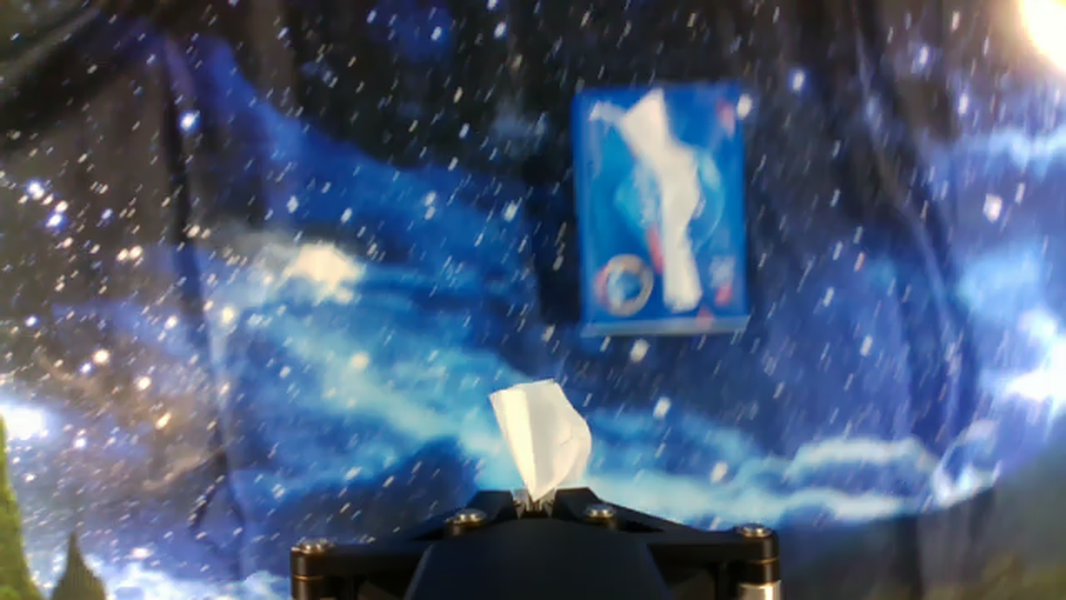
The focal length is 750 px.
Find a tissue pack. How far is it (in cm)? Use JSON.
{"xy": [657, 134], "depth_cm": 41.3}
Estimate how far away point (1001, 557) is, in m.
0.466
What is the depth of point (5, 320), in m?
0.472
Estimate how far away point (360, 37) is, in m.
0.470
